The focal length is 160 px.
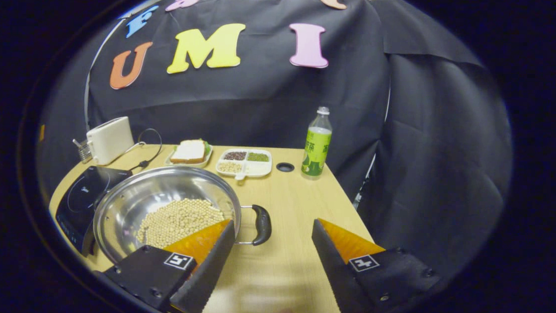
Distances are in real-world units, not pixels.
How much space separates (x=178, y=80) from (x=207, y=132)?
1.112 feet

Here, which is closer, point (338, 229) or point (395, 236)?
point (338, 229)

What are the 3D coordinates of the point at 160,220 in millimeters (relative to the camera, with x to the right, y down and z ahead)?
(-209, 128, 205)

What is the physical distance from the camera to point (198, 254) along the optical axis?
3.03 inches

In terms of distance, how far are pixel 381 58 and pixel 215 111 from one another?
0.894 meters

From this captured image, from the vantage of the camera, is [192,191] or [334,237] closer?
[334,237]

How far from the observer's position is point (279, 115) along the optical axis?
689 mm

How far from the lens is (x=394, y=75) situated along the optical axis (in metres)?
0.524

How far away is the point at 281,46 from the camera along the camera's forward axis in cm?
54.8

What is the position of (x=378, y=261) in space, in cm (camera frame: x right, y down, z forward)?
(5.8, 6.7, 5.8)

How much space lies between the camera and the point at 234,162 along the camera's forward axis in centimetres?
46.2

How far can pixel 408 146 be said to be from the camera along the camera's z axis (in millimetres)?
512

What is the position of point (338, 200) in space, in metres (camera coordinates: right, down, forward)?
(0.143, 0.116, 0.345)

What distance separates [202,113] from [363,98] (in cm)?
75.8

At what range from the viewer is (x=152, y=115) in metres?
0.593

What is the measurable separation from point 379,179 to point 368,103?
43.8 centimetres

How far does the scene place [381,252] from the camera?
0.067 m

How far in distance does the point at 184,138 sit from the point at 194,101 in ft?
0.692

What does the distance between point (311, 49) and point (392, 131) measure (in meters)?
0.564

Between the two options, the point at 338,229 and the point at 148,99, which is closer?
the point at 338,229

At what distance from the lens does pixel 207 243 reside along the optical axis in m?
0.094

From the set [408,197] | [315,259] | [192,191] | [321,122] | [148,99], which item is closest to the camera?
[315,259]

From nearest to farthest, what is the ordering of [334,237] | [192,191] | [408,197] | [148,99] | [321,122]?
[334,237] → [192,191] → [321,122] → [408,197] → [148,99]
